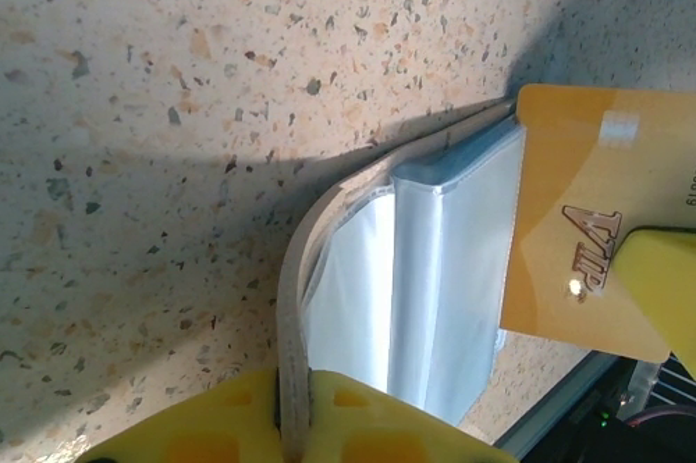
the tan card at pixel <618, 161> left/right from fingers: 8.9cm right
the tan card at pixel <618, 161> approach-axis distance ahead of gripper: 7.1cm
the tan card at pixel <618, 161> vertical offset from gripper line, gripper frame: 1.6cm up
